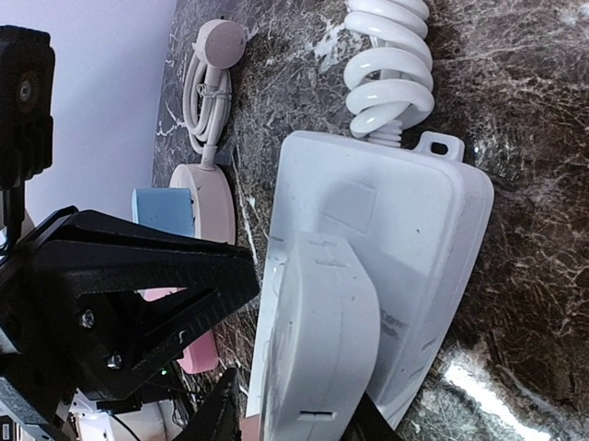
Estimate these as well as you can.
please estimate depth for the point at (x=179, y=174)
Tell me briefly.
The camera is separated from the point at (x=179, y=174) by 10 inches.
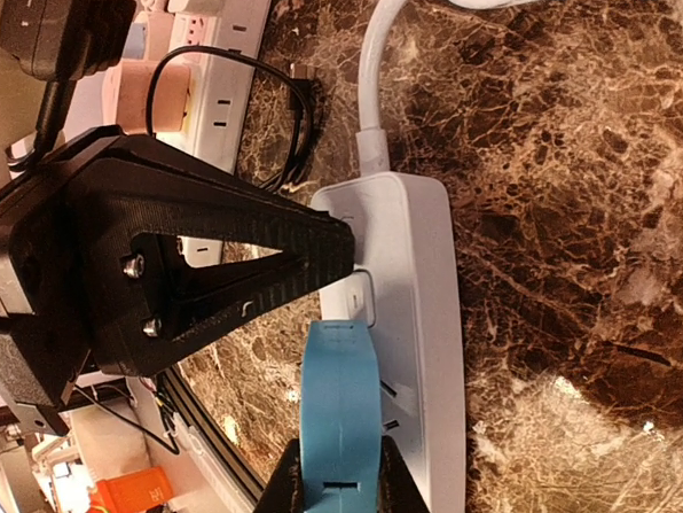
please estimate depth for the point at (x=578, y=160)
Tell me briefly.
The camera is separated from the point at (x=578, y=160) by 4 inches.
